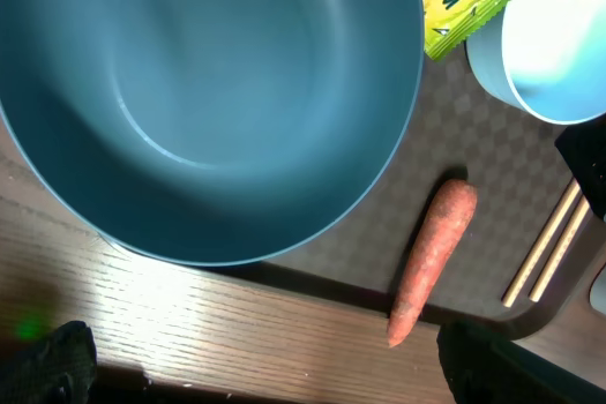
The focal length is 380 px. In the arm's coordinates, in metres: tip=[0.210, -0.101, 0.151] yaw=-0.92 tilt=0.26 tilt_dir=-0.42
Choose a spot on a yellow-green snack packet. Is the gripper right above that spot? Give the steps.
Yellow-green snack packet: pixel (454, 16)
Spot straight below the gripper: (208, 186)
Gap right in the picture ≈ 0.135 m
Gap up in the picture ≈ 0.096 m
Picture right, in the arm's axes = (cos(yaw), sin(yaw)) = (cos(-0.92), sin(-0.92)) = (0.606, -0.796)
Picture up, in the arm's axes = (-sin(yaw), cos(yaw)) = (0.796, 0.606)
Move = gap right · picture right + gap up · picture up = 0.135 · (0.606, -0.796) + 0.096 · (0.796, 0.606) = (0.158, -0.049) m
Target = tip + move = (0.210, -0.101) + (0.158, -0.049) = (0.368, -0.150) m
Distance to move = √(0.158² + (-0.049)²) = 0.165 m
Lined up (within 0.02 m)? 0.165 ≥ 0.02, so no
